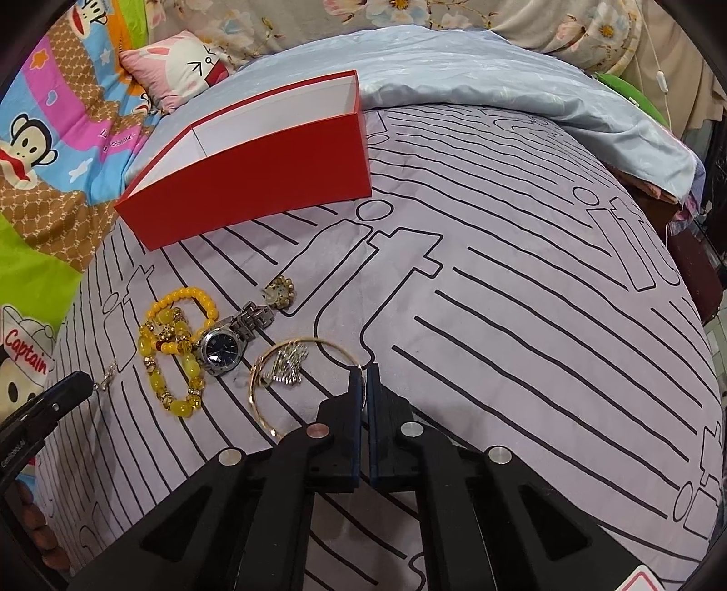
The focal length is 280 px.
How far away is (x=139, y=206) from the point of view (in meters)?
0.172

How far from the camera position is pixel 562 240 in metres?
0.147

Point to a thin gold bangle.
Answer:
(252, 393)

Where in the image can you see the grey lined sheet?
(523, 296)

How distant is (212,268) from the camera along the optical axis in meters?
0.185

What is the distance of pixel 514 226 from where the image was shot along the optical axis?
0.160 m

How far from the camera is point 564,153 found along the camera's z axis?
20.5 cm

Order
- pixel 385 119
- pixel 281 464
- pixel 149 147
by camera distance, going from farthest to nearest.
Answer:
pixel 149 147 → pixel 385 119 → pixel 281 464

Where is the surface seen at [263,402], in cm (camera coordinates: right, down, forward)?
(-5.1, 4.9, 13.0)

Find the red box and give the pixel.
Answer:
(255,168)

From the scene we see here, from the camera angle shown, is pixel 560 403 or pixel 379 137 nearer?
pixel 560 403

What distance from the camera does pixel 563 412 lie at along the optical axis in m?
0.101

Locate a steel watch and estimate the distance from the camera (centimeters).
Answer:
[223,348], 14.0 centimeters

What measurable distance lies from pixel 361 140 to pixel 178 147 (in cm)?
26.3

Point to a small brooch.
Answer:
(281, 290)

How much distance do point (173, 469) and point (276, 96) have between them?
0.374 m

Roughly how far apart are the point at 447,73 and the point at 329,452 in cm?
46.1

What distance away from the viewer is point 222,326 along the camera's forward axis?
0.142 metres

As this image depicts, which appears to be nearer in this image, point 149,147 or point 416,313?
point 416,313

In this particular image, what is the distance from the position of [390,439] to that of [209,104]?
2.258ft

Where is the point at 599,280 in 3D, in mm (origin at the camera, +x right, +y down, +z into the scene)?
(144, -16, 128)

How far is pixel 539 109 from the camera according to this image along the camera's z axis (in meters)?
0.260

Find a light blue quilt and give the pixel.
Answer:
[477,68]
